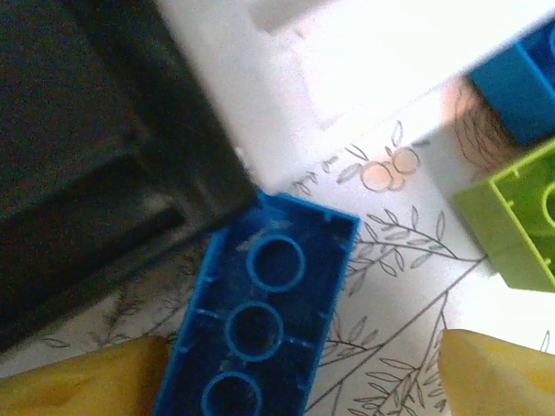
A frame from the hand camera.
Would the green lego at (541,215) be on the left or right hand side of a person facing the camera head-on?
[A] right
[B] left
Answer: B
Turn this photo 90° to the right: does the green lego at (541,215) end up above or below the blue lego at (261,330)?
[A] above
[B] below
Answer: B
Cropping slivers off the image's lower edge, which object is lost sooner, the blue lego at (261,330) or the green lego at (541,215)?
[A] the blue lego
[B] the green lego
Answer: A
